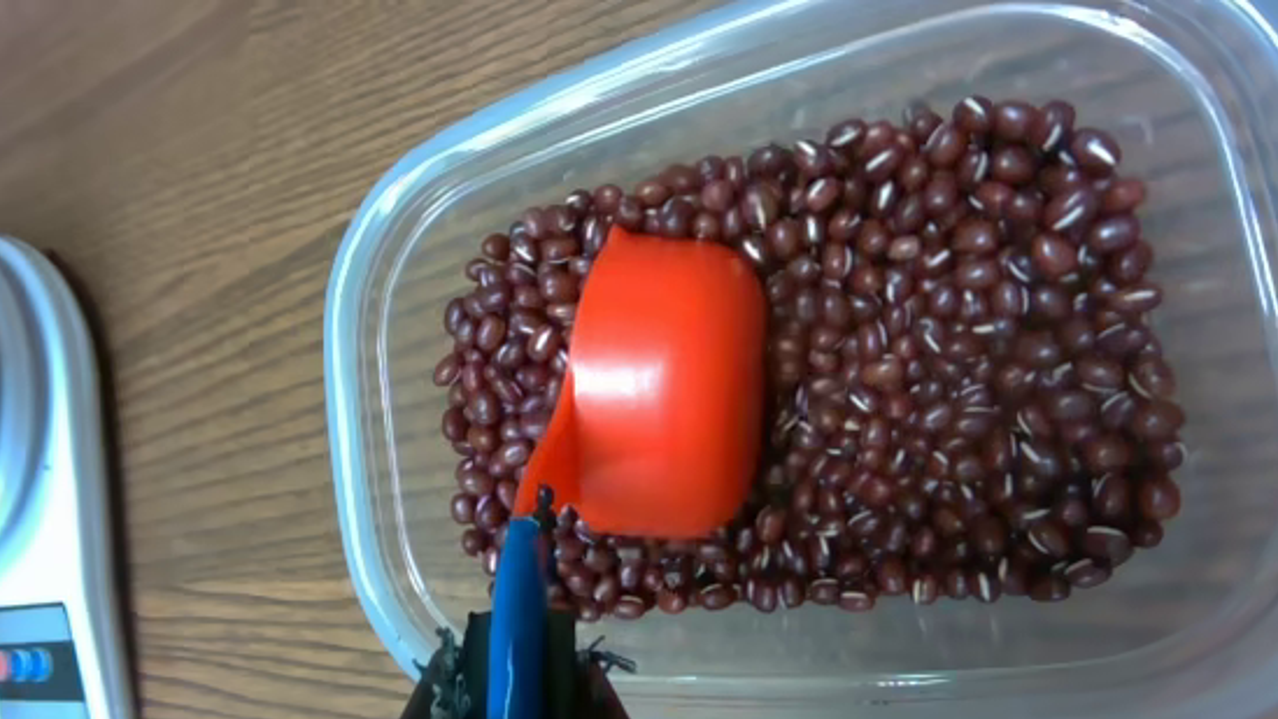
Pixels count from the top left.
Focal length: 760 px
[request] Hey, how wide's the scoop?
[reply] 38 millimetres
[request] Longest side of the scoop — how long?
[reply] 57 millimetres
[request] The white scale is how far from the camera?
[reply] 307 millimetres
